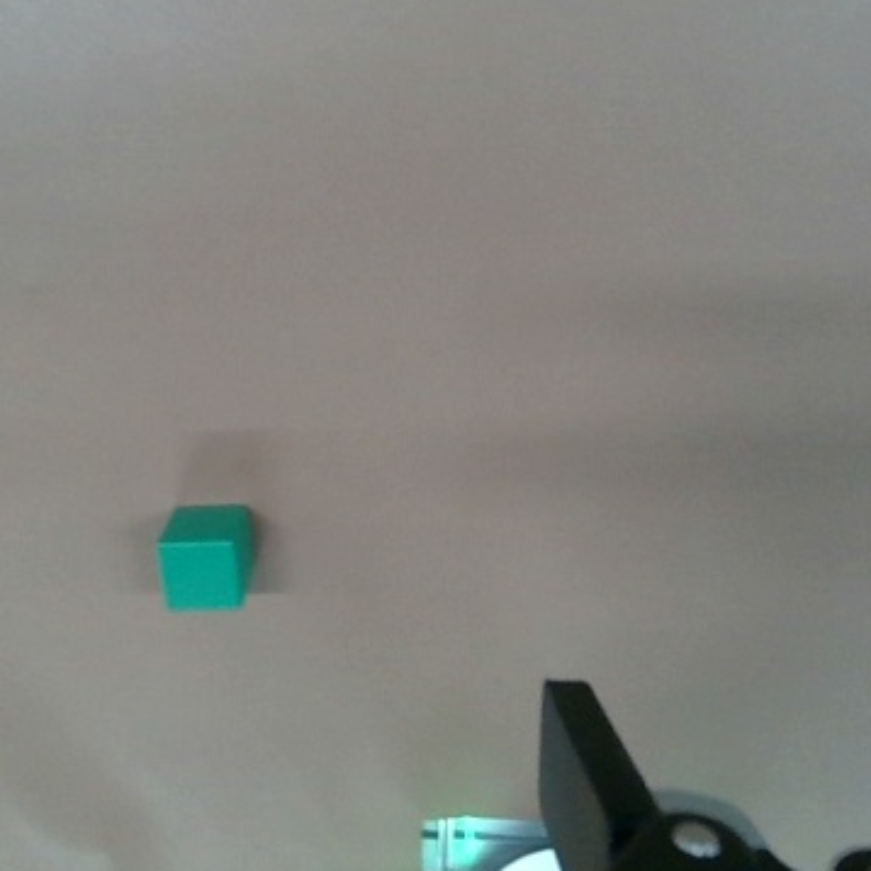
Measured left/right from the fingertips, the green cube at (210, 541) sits 2.5 inches to the left.
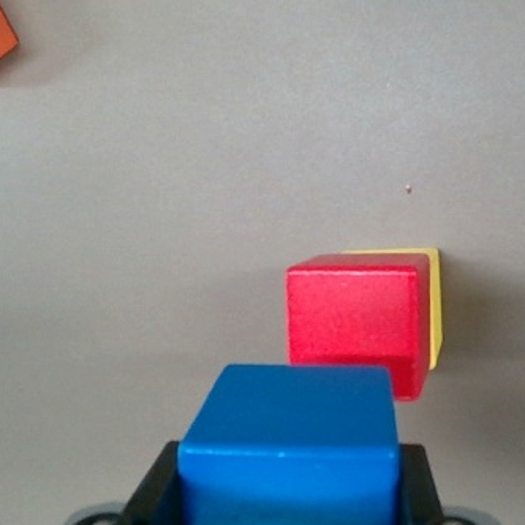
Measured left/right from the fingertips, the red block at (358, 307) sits 0.7 inches to the right.
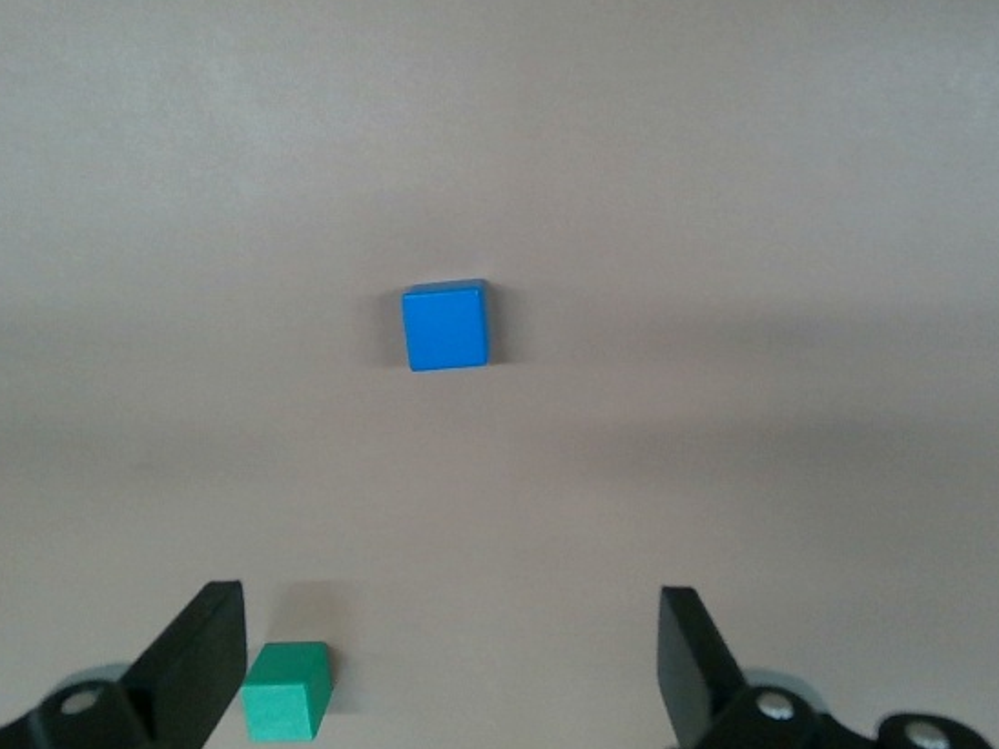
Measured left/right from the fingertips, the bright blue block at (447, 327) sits 0.9 inches to the left.
